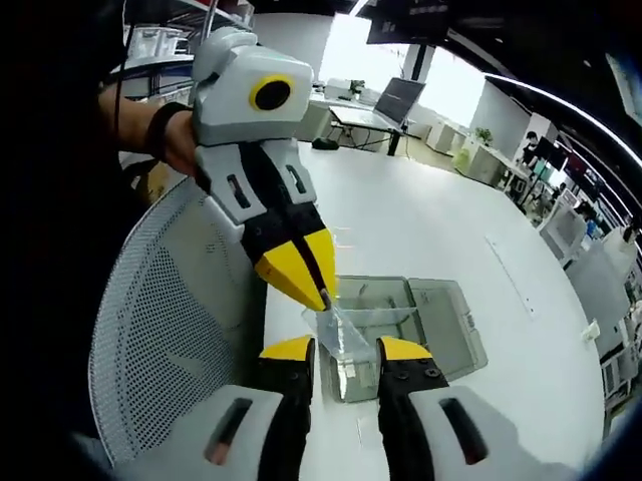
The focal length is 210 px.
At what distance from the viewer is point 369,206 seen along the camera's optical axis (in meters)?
0.497

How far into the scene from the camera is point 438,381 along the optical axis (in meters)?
0.062

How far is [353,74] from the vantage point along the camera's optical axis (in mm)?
3256

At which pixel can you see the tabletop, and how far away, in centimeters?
[431, 230], 48.3 centimeters

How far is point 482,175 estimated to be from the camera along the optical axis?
3.384 metres

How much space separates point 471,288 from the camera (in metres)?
0.374

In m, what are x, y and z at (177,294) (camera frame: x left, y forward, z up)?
(0.165, 0.167, -0.051)

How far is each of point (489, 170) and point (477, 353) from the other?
14.640ft

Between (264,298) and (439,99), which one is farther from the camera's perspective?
(439,99)

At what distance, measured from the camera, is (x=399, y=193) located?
1.903 feet

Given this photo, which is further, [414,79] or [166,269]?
[414,79]

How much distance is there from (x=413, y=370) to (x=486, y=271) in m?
0.481

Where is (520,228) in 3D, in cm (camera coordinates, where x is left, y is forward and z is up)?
(-80.4, 68.0, 6.8)

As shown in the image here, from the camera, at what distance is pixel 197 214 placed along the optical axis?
0.690 feet

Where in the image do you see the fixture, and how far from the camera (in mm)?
[401, 331], 281 mm

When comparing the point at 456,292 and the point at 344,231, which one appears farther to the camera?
the point at 344,231

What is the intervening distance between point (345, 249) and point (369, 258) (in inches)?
1.82

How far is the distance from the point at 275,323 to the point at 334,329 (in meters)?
0.163

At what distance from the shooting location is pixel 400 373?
0.230ft
